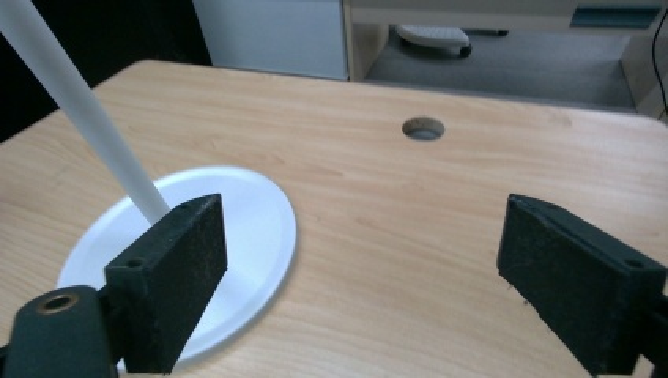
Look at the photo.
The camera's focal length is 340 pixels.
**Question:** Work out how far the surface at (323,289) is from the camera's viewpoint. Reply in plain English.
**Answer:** The camera sees the surface at (323,289) at a depth of 273 mm.

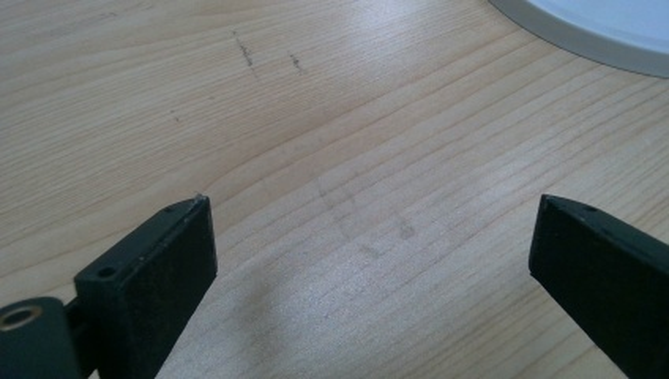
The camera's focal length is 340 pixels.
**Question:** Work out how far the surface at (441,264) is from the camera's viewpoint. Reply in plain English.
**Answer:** The camera sees the surface at (441,264) at a depth of 125 mm.

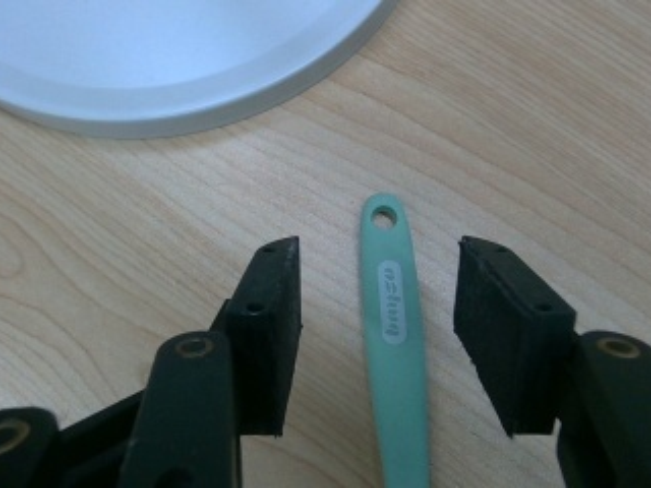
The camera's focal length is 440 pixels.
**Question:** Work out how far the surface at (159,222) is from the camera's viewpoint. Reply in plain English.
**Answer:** The camera sees the surface at (159,222) at a depth of 150 mm.

